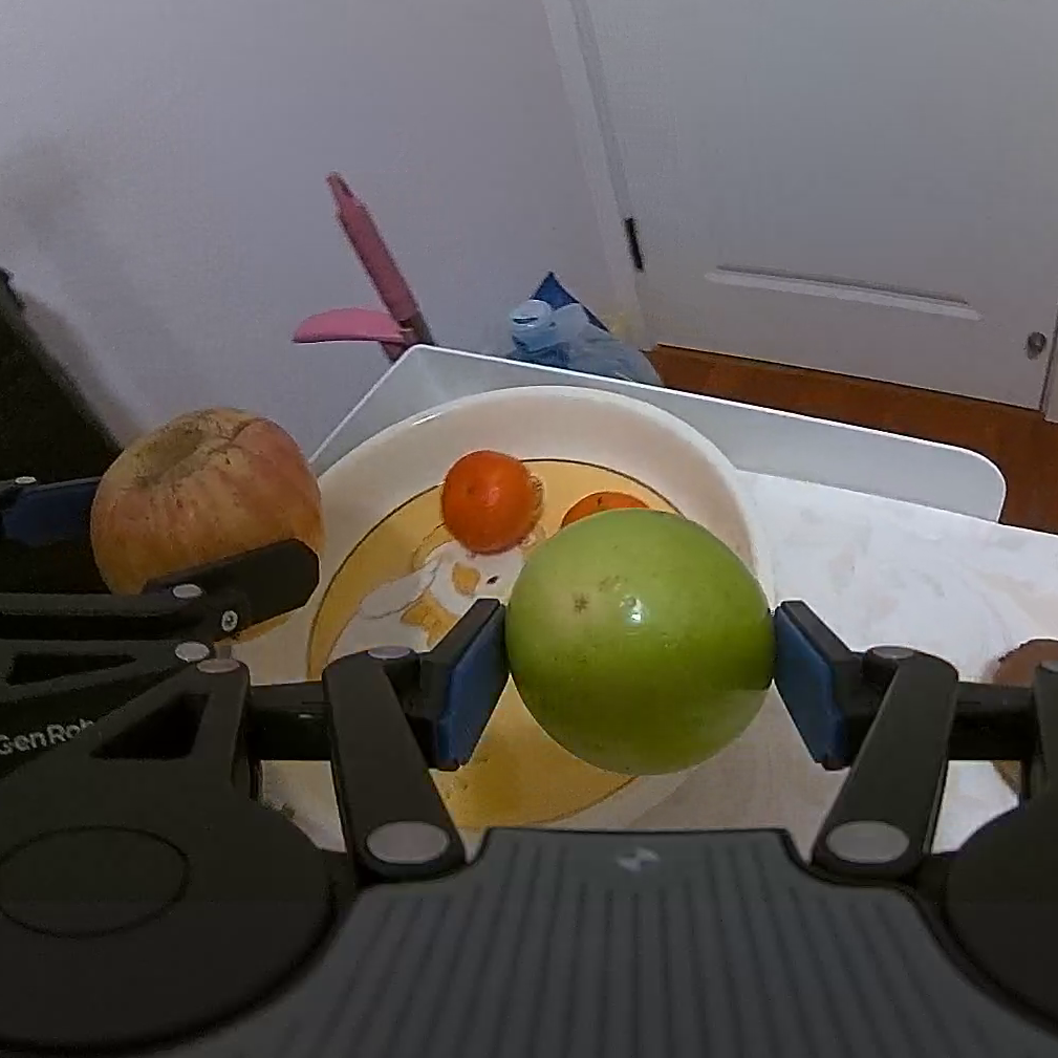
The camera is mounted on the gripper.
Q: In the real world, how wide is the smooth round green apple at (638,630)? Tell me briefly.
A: About 43 mm across.
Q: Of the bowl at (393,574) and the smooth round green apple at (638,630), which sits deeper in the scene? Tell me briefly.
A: The bowl is the farther one.
